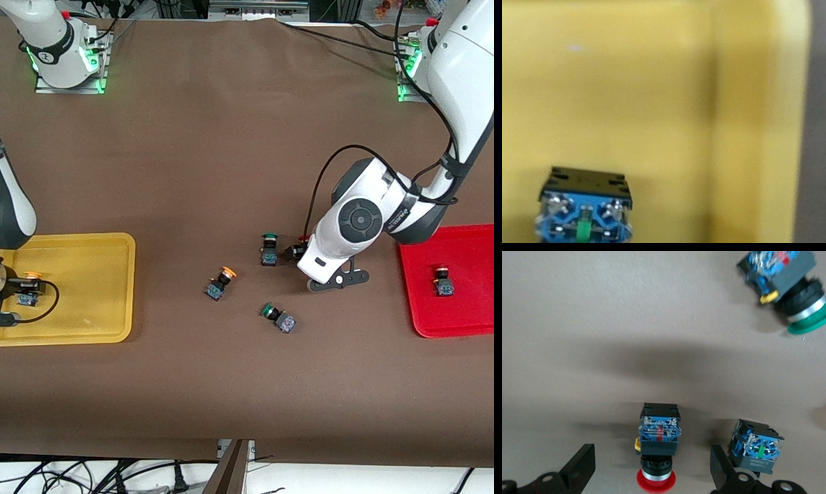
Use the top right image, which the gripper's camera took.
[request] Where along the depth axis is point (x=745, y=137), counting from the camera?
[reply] approx. 17.1 cm
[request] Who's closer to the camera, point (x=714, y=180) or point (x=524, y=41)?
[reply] point (x=524, y=41)
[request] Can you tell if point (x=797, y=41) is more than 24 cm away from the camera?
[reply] no
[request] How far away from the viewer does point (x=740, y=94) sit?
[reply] approx. 17.1 cm
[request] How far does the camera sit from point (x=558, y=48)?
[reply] approx. 16.7 cm
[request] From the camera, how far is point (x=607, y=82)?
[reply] approx. 17.3 cm
